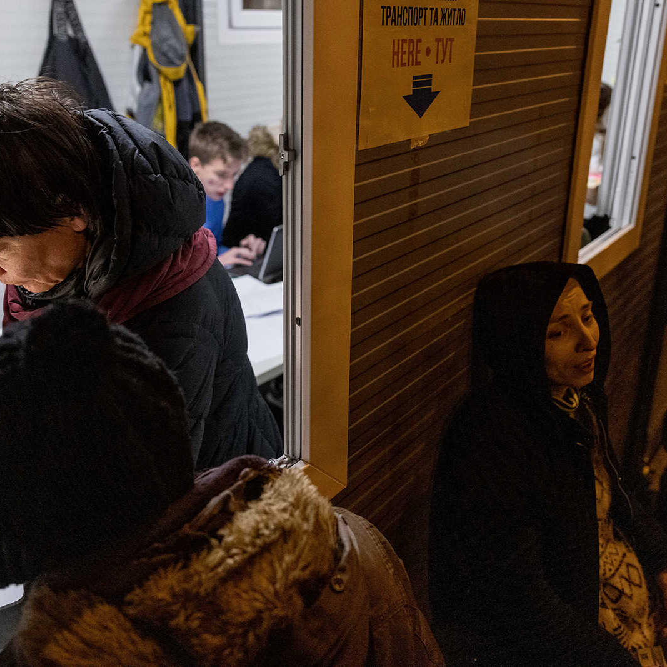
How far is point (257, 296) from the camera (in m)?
3.170
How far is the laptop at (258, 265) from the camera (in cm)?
337.7
